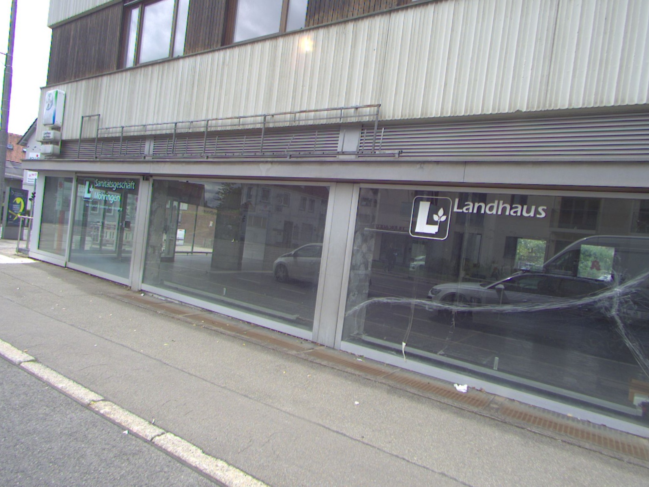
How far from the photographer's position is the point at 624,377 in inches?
214

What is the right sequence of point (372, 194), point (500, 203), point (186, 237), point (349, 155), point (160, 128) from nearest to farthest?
point (500, 203) → point (349, 155) → point (372, 194) → point (160, 128) → point (186, 237)

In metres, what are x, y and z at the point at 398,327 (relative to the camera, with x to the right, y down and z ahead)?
(1.32, 1.46, 7.10)

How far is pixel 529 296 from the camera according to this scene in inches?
543

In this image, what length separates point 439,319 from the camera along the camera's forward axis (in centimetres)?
854

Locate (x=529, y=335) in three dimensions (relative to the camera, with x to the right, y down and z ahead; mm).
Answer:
(4205, 1803, 7975)

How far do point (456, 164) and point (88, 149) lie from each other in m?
9.00

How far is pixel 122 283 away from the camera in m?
8.77

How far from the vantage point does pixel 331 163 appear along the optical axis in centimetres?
542

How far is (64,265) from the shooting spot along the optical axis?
33.5 ft

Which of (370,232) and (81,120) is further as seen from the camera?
(81,120)

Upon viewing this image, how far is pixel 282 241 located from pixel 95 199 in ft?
17.2

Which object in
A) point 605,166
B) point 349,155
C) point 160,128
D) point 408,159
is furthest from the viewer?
point 160,128

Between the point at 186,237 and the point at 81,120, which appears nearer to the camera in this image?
the point at 81,120

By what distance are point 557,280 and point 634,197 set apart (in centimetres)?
1084

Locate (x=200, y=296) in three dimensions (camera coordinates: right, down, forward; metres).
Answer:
(-2.31, 0.96, 7.58)

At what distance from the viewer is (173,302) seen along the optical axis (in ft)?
25.2

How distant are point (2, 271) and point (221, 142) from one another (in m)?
6.09

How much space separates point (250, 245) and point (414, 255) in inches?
327

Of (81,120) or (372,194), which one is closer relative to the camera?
(372,194)

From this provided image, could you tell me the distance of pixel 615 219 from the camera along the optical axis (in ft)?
41.0

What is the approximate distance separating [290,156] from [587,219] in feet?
37.9

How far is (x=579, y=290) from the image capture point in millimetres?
12936
